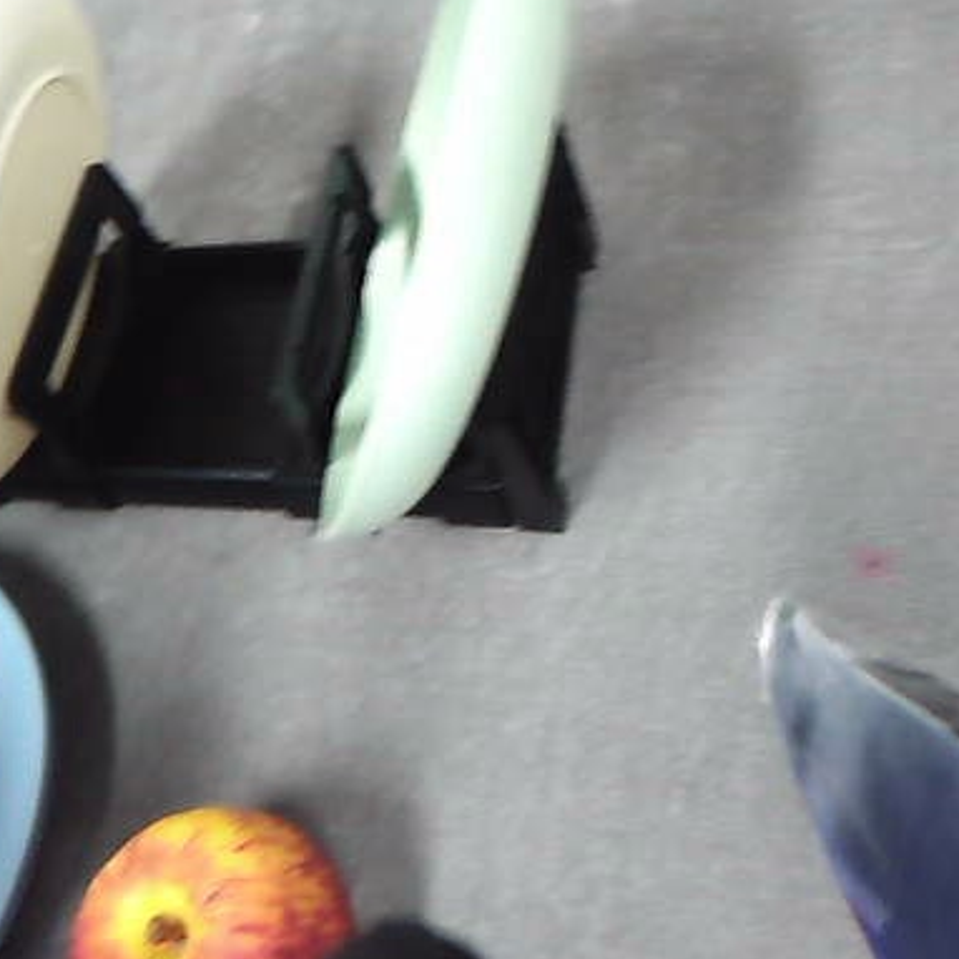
the apple @ [217, 912] along-axis offset from the gripper tips = 105 millimeters
the apple @ [217, 912] left/right of gripper = left
Cam view up-or-down from the gripper's centerline for the apple @ [217, 912] = down
